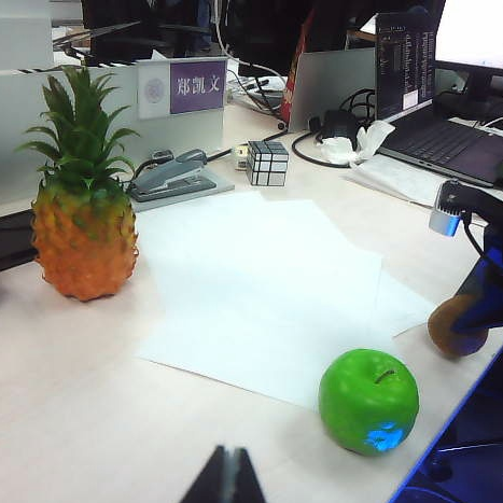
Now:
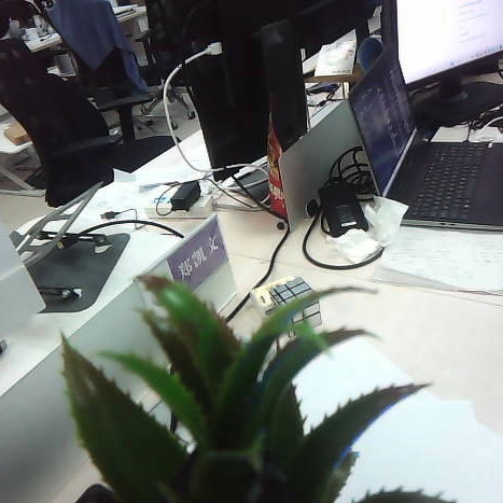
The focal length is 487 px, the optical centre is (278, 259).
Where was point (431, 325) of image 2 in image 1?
[375, 212]
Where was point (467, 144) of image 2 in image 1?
[471, 128]
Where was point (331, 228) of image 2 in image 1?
[323, 137]
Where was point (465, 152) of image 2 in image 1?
[467, 130]
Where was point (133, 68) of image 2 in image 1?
[204, 17]
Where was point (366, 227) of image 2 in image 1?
[355, 147]
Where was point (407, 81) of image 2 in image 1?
[438, 58]
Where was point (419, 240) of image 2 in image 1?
[395, 168]
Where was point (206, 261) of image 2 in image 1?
[203, 94]
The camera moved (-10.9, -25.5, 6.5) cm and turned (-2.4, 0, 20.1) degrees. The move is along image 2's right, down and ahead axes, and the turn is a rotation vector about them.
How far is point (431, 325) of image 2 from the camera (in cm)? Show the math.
In image 1: (375, 212)
Lens distortion: small
With the camera's turn undone = (375, 212) rotated by (2.4, 0, -20.1) degrees = (350, 161)
Disparity in y = 161 − 325 = -164 px
Pixels from centre = 161 − 259 = -98 px
Depth = (focal length × move down − pixels from centre × move ahead) ÷ disparity = (487 × (-25.5) − (-98) × 6.5) ÷ (-164) = (-12418.5 − (-637)) ÷ (-164) = -11781.5 ÷ (-164) = 71.8 cm
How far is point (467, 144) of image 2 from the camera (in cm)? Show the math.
In image 1: (471, 128)
Lens distortion: small
With the camera's turn undone = (471, 128) rotated by (2.4, 0, -20.1) degrees = (413, 47)
Disparity in y = 47 − 144 = -97 px
Pixels from centre = 47 − 259 = -212 px
Depth = (focal length × move down − pixels from centre × move ahead) ÷ disparity = (487 × (-25.5) − (-212) × 6.5) ÷ (-97) = (-12418.5 − (-1378)) ÷ (-97) = -11040.5 ÷ (-97) = 113.8 cm
